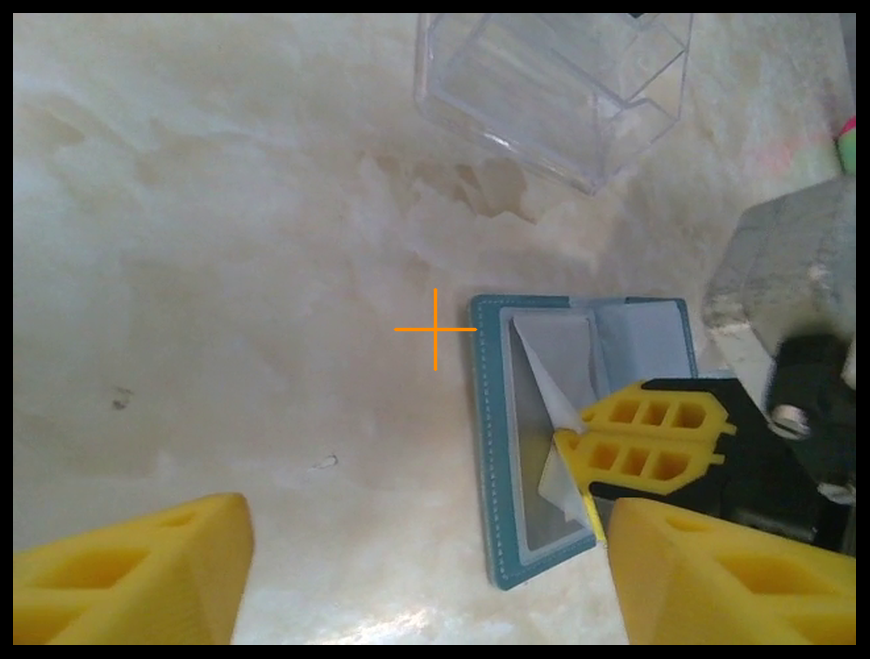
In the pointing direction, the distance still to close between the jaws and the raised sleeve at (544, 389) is 4 inches.
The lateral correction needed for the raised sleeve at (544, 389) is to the right.
